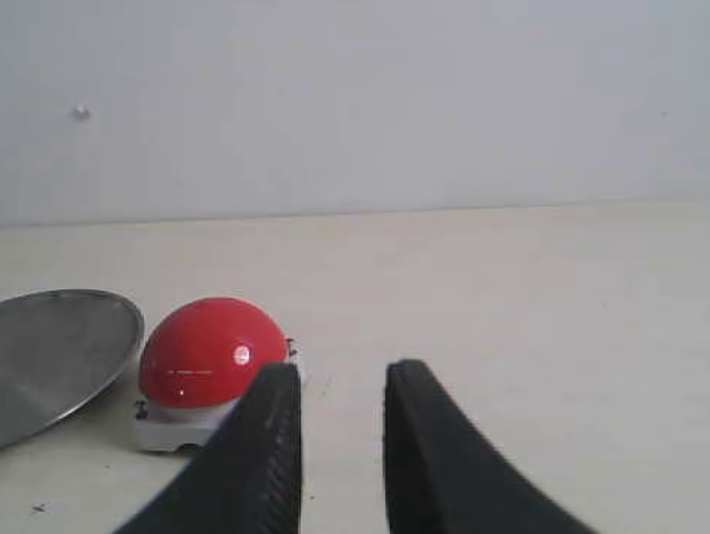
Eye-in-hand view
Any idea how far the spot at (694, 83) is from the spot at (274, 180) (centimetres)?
38.3 centimetres
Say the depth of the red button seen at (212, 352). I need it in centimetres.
41.9 centimetres
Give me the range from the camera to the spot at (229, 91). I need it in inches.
26.7 inches
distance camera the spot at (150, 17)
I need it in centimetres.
65.1 centimetres
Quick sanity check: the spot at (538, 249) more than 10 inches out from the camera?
yes
